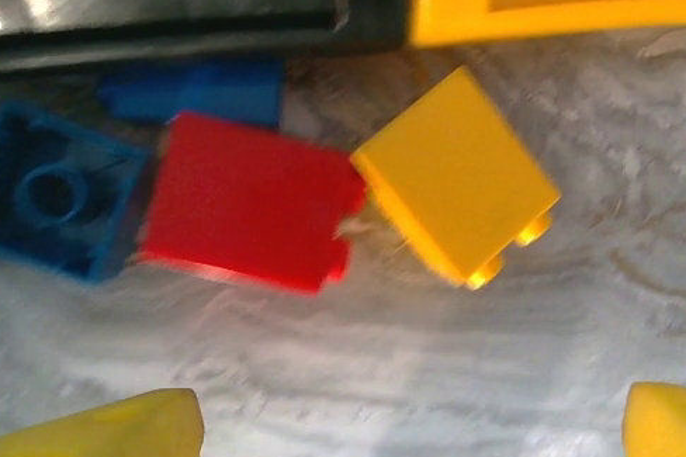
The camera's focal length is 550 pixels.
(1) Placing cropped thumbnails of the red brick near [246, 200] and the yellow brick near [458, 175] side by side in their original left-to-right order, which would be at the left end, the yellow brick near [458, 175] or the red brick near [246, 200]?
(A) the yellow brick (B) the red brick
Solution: (B)
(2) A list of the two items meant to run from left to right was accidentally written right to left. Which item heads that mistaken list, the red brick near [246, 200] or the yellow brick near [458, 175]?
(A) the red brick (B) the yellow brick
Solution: (B)
